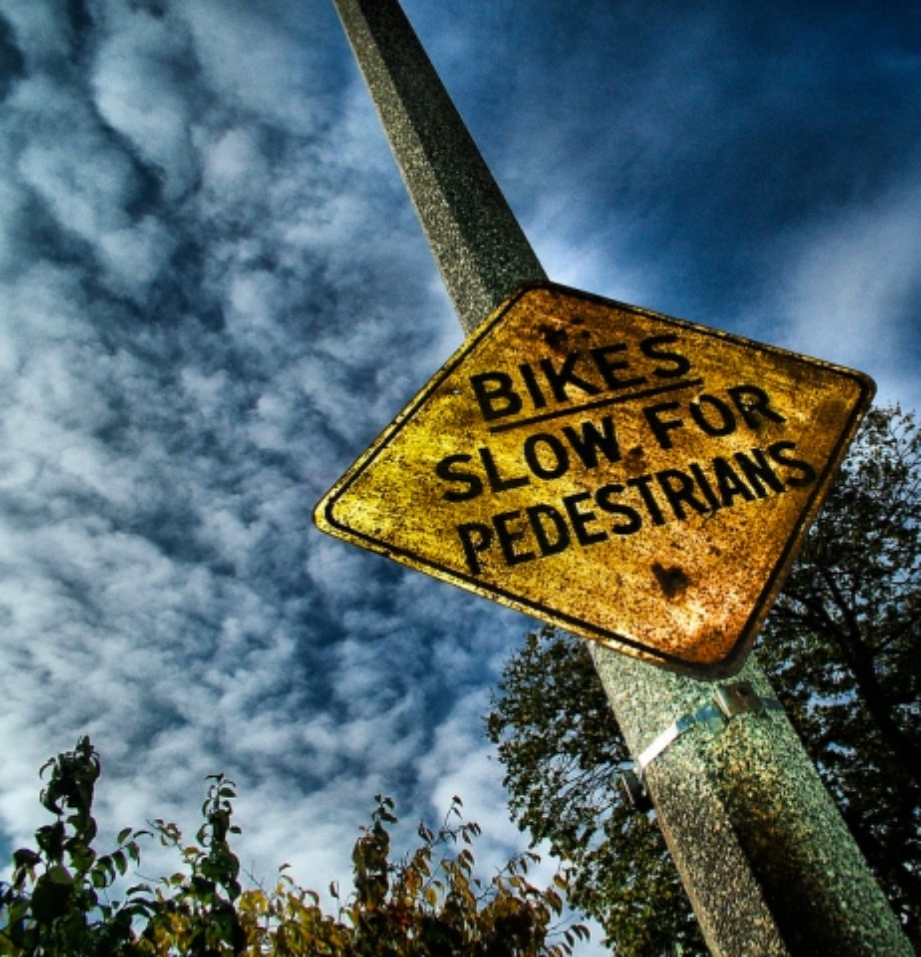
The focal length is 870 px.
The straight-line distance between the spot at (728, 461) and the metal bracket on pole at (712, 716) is 36.3 cm.
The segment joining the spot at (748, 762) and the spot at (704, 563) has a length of 31.4 cm.
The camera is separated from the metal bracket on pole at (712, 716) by 120.7 cm.
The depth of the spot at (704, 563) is 105.1 cm.
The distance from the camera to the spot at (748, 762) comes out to 116.4 cm.
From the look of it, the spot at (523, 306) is 128.0 cm from the camera.
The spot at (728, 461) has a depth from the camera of 112.5 cm.
